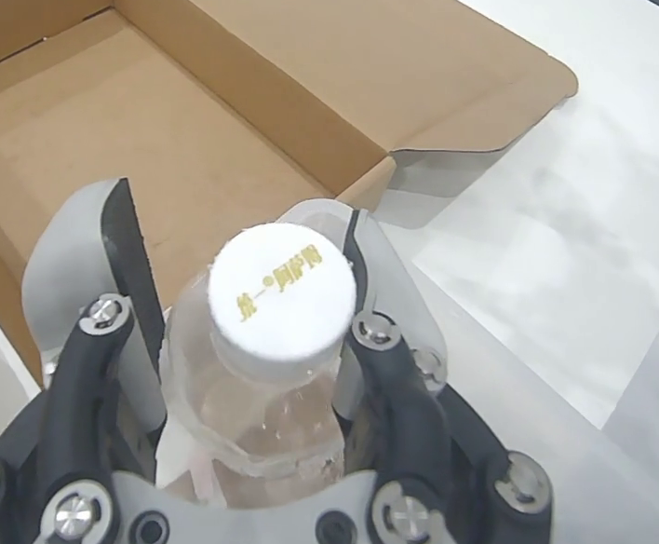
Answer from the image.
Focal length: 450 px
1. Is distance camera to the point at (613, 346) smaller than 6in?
no
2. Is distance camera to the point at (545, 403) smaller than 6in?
no
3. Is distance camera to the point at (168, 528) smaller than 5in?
yes
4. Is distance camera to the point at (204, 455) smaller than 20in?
yes
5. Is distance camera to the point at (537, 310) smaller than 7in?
no
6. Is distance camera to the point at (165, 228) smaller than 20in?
yes
